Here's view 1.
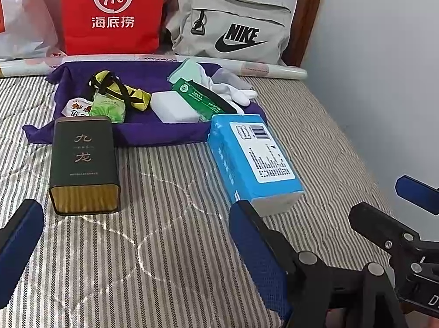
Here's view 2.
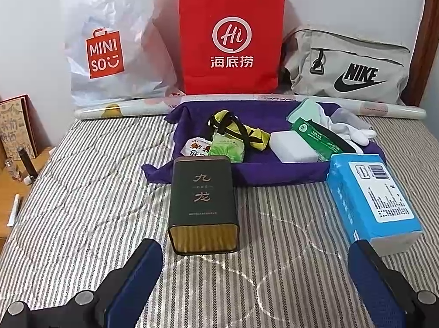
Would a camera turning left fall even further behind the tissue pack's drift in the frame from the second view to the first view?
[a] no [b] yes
a
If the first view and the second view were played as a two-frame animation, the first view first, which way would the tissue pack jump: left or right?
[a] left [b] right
b
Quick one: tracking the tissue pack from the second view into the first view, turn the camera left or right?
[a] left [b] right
a
